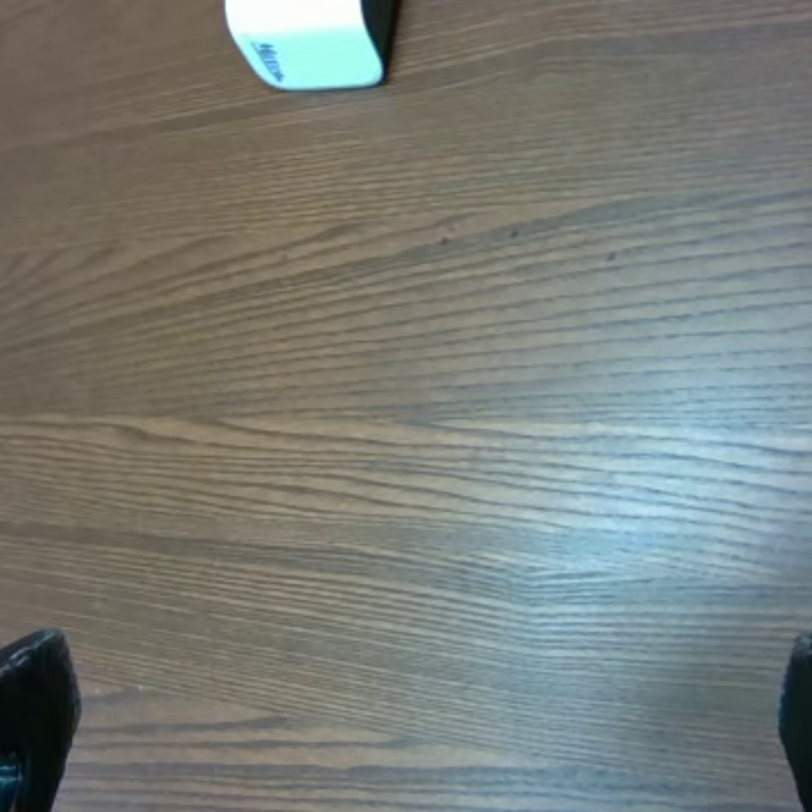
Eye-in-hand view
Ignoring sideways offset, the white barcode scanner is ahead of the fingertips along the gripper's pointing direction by 15.8 in.
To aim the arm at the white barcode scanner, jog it 2.7 in left and 3.4 in up.
